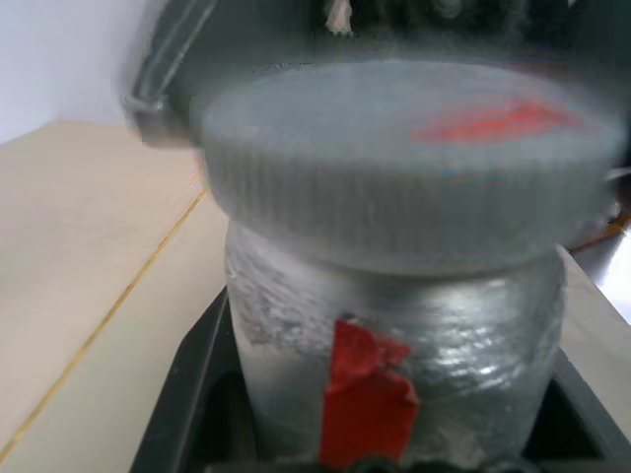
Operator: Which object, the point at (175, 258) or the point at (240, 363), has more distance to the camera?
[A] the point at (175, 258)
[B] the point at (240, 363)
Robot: [A]
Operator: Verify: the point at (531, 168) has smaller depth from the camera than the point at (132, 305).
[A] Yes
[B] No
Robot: [A]
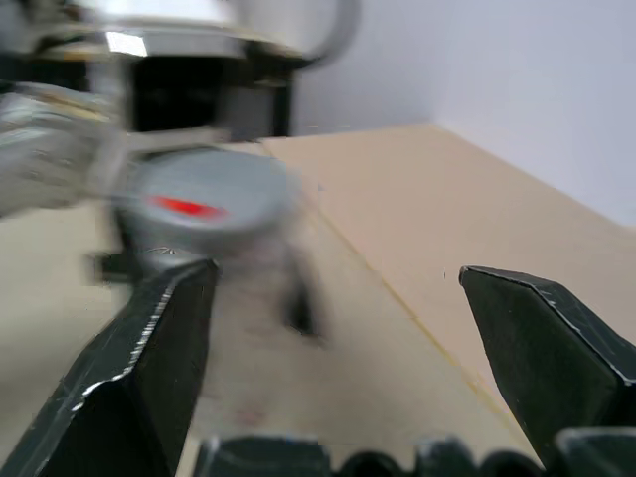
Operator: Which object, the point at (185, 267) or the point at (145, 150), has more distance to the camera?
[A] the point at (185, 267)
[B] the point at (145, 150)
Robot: [B]
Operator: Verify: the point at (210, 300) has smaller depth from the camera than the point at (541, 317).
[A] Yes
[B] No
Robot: [B]
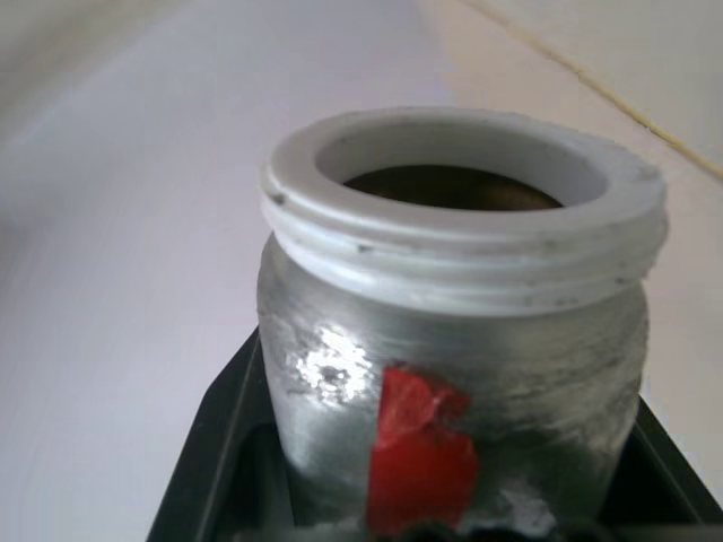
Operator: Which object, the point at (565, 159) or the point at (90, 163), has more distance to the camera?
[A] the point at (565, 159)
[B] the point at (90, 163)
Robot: [B]
